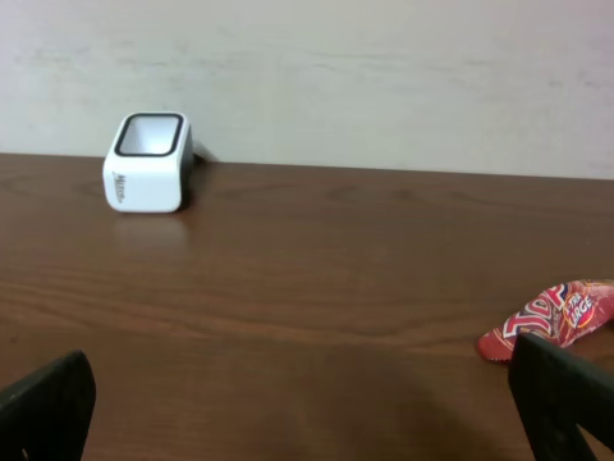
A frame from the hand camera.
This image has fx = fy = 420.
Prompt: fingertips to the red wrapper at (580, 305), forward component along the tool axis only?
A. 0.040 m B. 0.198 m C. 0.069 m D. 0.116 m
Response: B

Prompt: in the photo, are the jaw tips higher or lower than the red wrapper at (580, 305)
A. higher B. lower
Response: B

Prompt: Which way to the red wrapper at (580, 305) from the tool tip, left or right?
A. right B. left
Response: A

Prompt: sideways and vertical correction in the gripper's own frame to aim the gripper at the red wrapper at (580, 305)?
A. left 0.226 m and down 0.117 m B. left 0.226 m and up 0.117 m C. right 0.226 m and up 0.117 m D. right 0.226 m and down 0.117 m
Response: D

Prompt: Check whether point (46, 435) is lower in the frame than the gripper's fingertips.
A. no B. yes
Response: B

